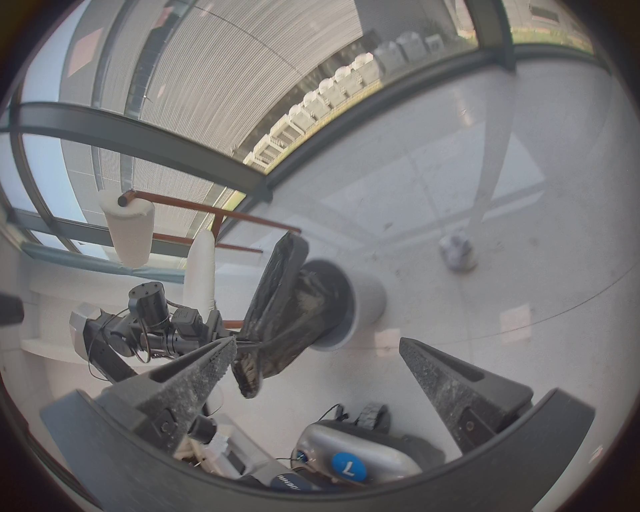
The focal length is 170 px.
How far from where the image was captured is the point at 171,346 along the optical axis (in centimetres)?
21.6

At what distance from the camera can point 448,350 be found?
38.0 cm

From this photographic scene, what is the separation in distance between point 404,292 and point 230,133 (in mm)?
1067

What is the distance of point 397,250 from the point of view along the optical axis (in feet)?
1.745

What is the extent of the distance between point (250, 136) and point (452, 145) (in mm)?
922

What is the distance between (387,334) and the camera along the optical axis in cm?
50.6

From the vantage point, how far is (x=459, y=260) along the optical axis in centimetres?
40.5

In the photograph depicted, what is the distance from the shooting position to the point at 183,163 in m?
0.665

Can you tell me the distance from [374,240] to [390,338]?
33.3 centimetres

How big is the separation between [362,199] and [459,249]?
391 millimetres

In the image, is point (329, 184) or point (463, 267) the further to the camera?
point (329, 184)

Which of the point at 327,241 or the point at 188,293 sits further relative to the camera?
the point at 327,241

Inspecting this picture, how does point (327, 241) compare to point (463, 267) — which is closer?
point (463, 267)

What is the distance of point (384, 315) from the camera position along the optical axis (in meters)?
0.524

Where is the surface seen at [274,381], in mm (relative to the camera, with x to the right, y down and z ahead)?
(-244, 672, 798)

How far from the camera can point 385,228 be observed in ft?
1.871

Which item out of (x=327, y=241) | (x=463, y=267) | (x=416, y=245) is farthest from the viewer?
(x=327, y=241)

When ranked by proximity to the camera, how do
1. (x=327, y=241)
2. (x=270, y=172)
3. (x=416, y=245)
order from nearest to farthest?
(x=416, y=245) < (x=327, y=241) < (x=270, y=172)

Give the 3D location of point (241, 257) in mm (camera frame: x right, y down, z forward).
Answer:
(-576, 1, 1214)

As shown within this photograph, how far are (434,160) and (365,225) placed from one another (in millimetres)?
348

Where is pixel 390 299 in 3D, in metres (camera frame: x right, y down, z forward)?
(0.229, 0.135, 0.520)

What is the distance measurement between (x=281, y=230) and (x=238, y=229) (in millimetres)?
600

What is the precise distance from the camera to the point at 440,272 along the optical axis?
437 millimetres
